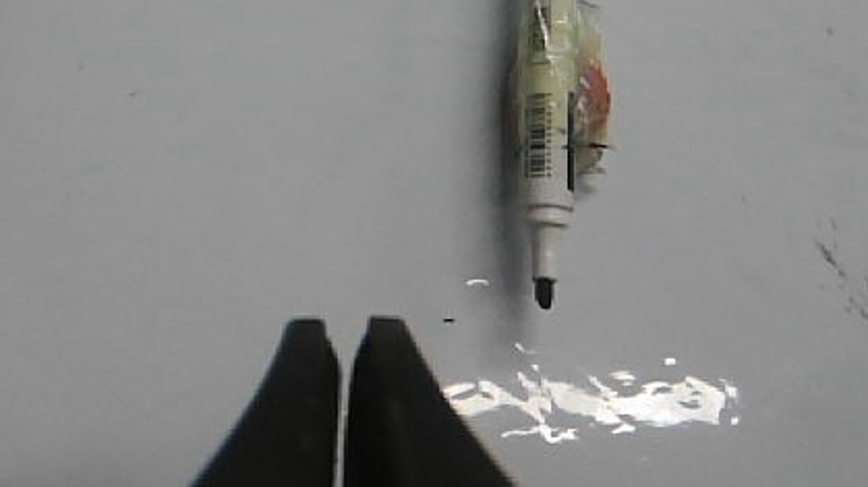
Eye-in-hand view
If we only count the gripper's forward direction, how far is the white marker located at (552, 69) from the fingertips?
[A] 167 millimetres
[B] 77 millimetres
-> A
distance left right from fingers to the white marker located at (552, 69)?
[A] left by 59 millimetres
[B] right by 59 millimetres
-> B
